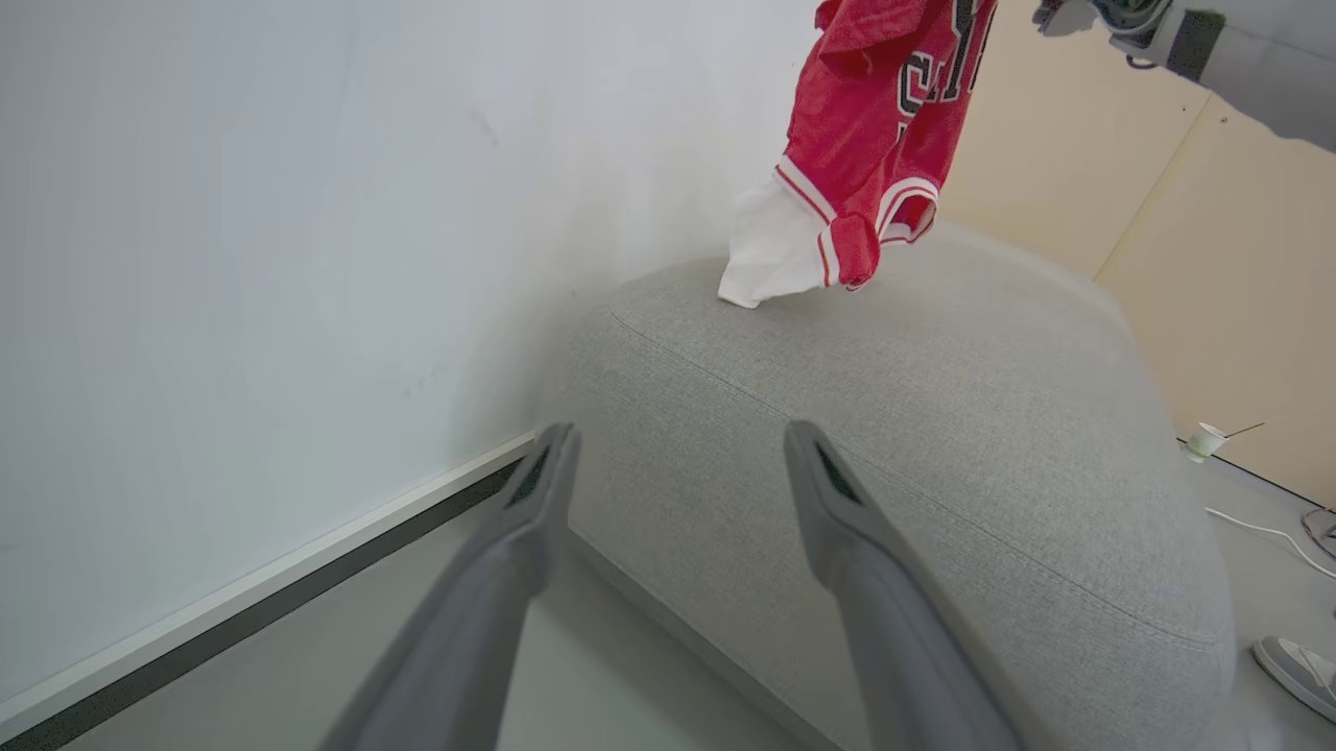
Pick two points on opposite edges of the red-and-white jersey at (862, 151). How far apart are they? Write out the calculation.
Real size ≈ 13.0 cm
Edge pixels: (787, 129), (946, 177)
Apparent size = √((946 - 787)² + (177 - 129)²) = 166 px
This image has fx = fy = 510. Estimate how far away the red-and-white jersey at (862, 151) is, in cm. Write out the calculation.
Distance = focal length × real size / apparent size = 510 × 13.0 / 166 = 39.9 cm
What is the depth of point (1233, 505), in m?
0.968
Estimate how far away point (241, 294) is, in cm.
33.9
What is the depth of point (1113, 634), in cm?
29.3
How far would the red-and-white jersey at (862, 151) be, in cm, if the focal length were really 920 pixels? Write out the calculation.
Distance = focal length × real size / apparent size = 920 × 13.0 / 166 = 72.0 cm
